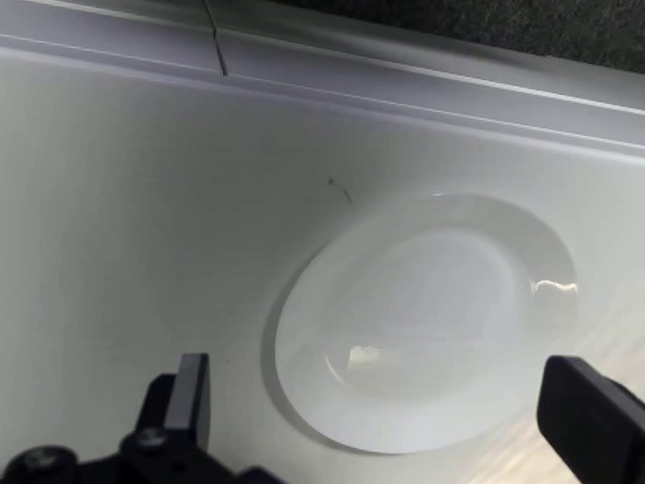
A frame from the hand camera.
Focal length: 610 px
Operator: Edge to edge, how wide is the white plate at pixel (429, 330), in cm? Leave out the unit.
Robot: 19.6
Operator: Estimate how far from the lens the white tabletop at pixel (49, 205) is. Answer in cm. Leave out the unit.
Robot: 32.5
